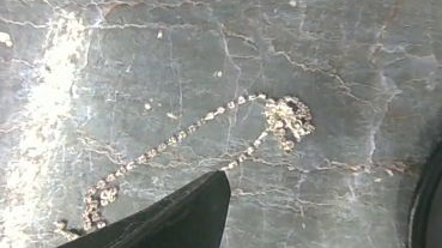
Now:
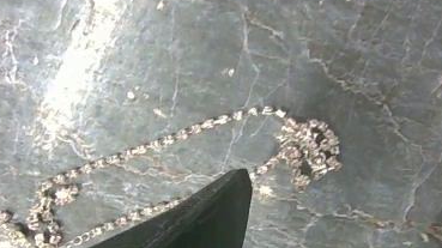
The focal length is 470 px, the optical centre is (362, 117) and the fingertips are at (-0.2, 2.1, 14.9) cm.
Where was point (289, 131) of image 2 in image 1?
[271, 107]
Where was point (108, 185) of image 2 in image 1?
[140, 181]
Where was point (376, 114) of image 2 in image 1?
[332, 84]
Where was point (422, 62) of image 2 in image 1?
[356, 39]
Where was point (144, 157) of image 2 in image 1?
[165, 153]
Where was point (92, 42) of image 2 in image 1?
[113, 71]
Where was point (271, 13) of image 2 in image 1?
[241, 25]
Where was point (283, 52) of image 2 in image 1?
[255, 51]
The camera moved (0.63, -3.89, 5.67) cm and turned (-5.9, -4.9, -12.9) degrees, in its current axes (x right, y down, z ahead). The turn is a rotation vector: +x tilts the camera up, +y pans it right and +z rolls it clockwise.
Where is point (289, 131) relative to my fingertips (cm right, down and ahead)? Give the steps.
In image 1: (271, 107)
Lens distortion: small
Without the rotation = (271, 107) rotated by (5.9, 4.9, 12.9) degrees = (321, 44)
Parallax in y = 44 - 131 = -87 px
Pixels from centre = 44 - 117 = -73 px
Depth = (focal length · move down - pixels from centre · move ahead) / parallax = (470 · (-3.89) - (-73) · 5.67) / (-87) = (-1828.3 - (-413.91)) / (-87) = -1414.39 / (-87) = 16.3 cm
Right of the camera = (x - centre x) · depth / focal length = (289 - 362) · 16.3 / 470 = -2.5 cm
Down from the camera = (y - centre y) · depth / focal length = (131 - 117) · 16.3 / 470 = 0.5 cm
From the fingertips = (right, down, depth) - fingertips = (-2.5, 0.5, 16.3) - (-0.2, 2.1, 14.9) = (-2.3, -1.6, 1.4) cm
Is that point where the fingertips would close? no
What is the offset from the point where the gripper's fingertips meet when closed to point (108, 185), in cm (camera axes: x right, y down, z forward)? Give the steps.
In image 1: (140, 181)
Lens distortion: small
Without the rotation = (140, 181) rotated by (5.9, 4.9, 12.9) degrees = (185, 87)
Parallax in y = 87 - 185 = -98 px
Pixels from centre = 87 - 117 = -30 px
Depth = (focal length · move down - pixels from centre · move ahead) / parallax = (470 · (-3.89) - (-30) · 5.67) / (-98) = (-1828.3 - (-170.1)) / (-98) = -1658.2 / (-98) = 16.9 cm
Right of the camera = (x - centre x) · depth / focal length = (108 - 362) · 16.9 / 470 = -9.1 cm
Down from the camera = (y - centre y) · depth / focal length = (185 - 117) · 16.9 / 470 = 2.4 cm
From the fingertips = (right, down, depth) - fingertips = (-9.1, 2.4, 16.9) - (-0.2, 2.1, 14.9) = (-8.9, 0.3, 2.0) cm
Is that point where the fingertips would close? no
